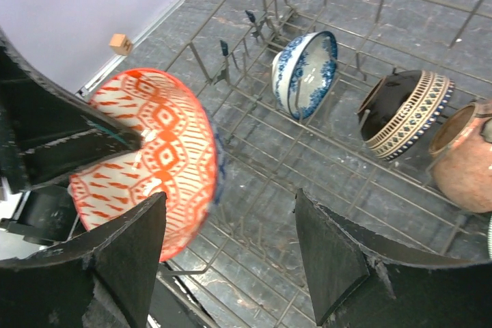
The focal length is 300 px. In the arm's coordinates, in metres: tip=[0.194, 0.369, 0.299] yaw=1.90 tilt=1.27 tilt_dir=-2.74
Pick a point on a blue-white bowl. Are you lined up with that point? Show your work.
Blue-white bowl: at (312, 71)
Going straight down, the gripper lands at: (280, 249)
Gap right in the image ≈ 0.065 m
Gap up in the image ≈ 0.247 m
Image right, in the arm's axes = (cos(yaw), sin(yaw)) = (cos(1.90), sin(1.90)) = (-0.323, 0.946)
Image up, in the arm's axes = (-sin(yaw), cos(yaw)) = (-0.946, -0.323)
Move = gap right × image right + gap up × image up = 0.065 × (-0.323, 0.946) + 0.247 × (-0.946, -0.323) = (-0.255, -0.018) m
Goal = tip + move = (0.194, 0.369) + (-0.255, -0.018) = (-0.061, 0.351) m
Length of the move = √((-0.255)² + (-0.018)²) = 0.256 m
Lined up (within 0.02 m)? 0.256 ≥ 0.02, so no
